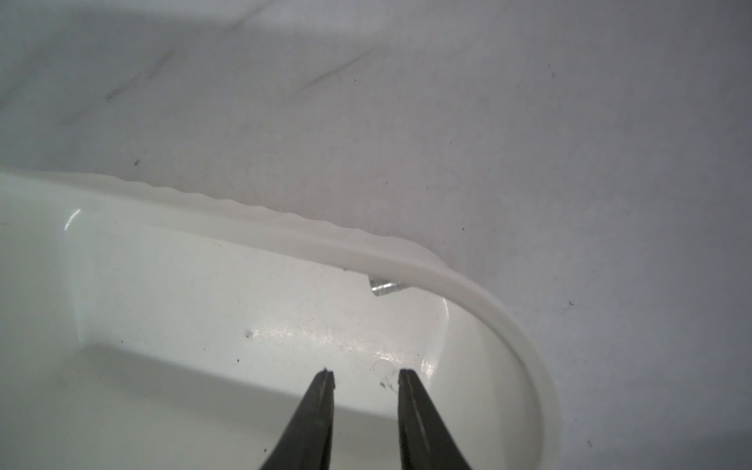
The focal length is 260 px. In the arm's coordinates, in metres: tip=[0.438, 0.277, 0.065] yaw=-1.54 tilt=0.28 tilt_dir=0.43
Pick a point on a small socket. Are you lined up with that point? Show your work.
Small socket: pixel (384, 288)
Spot straight below the gripper: (377, 322)
Gap right in the picture ≈ 0.004 m
Gap up in the picture ≈ 0.019 m
Picture right, in the arm's axes = (cos(yaw), sin(yaw)) = (cos(-1.54), sin(-1.54)) = (0.031, -1.000)
Picture up, in the arm's axes = (-sin(yaw), cos(yaw)) = (1.000, 0.031)
Move = gap right × picture right + gap up × picture up = 0.004 × (0.031, -1.000) + 0.019 × (1.000, 0.031) = (0.019, -0.003) m
Target = tip + move = (0.438, 0.277) + (0.019, -0.003) = (0.457, 0.274) m
Length of the move = √(0.019² + (-0.003)²) = 0.019 m
Lined up (within 0.02 m)? 0.019 < 0.02, so yes
